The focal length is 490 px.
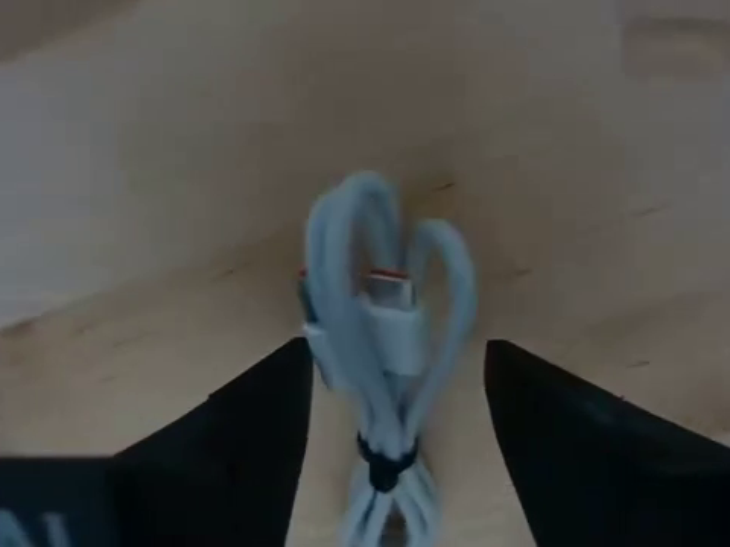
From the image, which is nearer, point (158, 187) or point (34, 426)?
point (158, 187)

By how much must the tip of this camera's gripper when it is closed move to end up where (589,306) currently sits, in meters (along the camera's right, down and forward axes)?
(0.044, -0.012, 0.007)

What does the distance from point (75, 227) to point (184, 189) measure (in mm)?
25

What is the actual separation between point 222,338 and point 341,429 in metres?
0.04

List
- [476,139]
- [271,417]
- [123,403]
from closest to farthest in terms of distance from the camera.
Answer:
[271,417] < [476,139] < [123,403]

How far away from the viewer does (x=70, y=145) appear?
0.09 meters

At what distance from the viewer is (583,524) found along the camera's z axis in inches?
2.73

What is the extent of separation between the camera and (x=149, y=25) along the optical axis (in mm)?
86

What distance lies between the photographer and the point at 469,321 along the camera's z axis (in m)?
0.11

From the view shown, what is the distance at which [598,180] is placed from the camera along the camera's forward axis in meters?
0.10

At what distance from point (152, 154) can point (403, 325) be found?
6.0 cm

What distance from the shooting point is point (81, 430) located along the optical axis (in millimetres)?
127

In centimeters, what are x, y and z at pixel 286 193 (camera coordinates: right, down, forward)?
(-1.6, -1.6, 10.1)

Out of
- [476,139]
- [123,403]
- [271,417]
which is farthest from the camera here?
[123,403]

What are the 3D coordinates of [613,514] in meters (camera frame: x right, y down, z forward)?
(0.032, 0.031, 0.062)

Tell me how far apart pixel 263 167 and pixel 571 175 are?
0.06m

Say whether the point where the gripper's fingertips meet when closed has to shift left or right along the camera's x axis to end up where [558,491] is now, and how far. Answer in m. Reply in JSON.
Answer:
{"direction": "right", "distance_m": 0.021}

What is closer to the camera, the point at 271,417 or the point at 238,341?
the point at 271,417

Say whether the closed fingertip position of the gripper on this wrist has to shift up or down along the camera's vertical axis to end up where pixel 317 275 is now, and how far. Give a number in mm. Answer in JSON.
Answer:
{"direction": "up", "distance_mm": 20}

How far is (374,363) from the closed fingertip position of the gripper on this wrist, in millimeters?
9

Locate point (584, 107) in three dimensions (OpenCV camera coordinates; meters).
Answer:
(0.043, -0.032, 0.096)

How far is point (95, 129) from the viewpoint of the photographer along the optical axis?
9.3cm

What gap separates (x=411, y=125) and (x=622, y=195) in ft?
0.16

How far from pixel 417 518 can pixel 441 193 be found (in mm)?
93

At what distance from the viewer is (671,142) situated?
9.9 cm

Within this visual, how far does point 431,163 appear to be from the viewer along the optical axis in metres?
0.10
